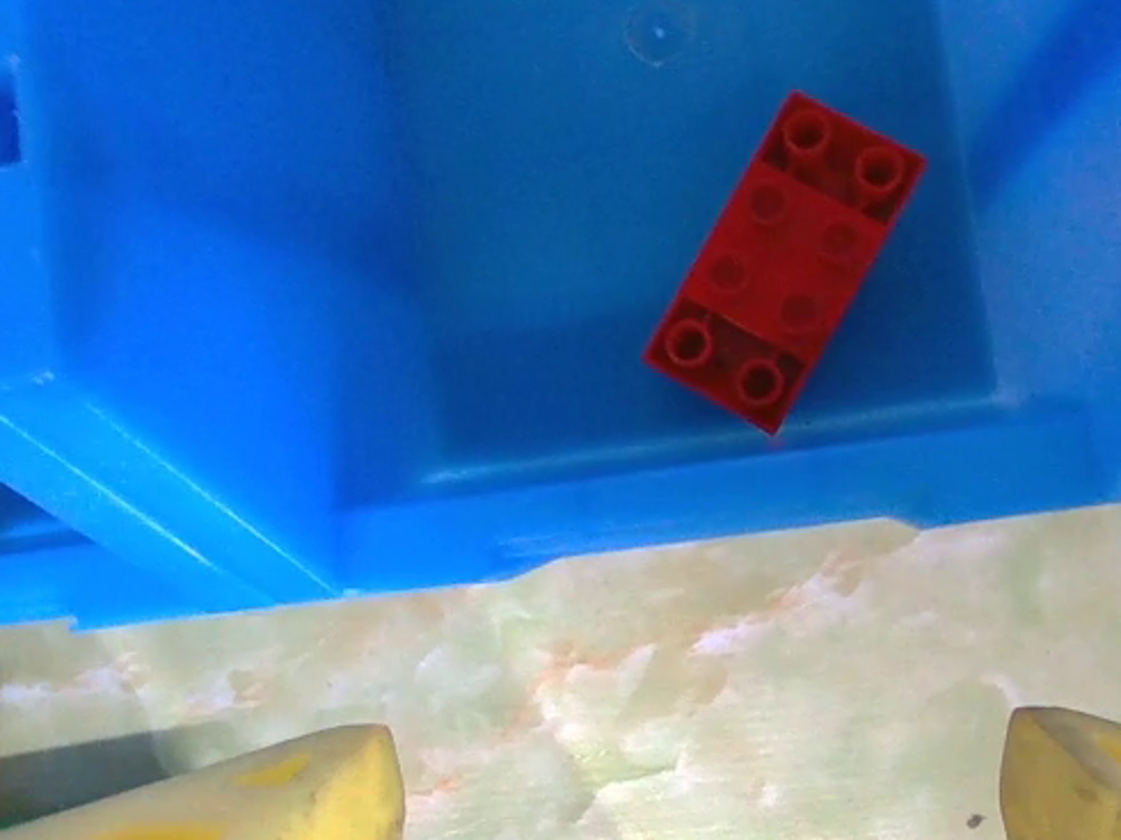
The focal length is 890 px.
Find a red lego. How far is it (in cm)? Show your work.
Position in the image: (811, 214)
Endpoints: (707, 398), (860, 126)
Size in the image = sqrt((860 - 707)^2 + (398 - 126)^2) = 312 px
True size ≈ 6.4 cm
Distance = focal length * true size / size in the image = 890 * 6.4 / 312 = 18.3 cm
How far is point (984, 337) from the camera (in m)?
0.194
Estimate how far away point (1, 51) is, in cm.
10.2
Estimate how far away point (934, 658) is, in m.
0.198
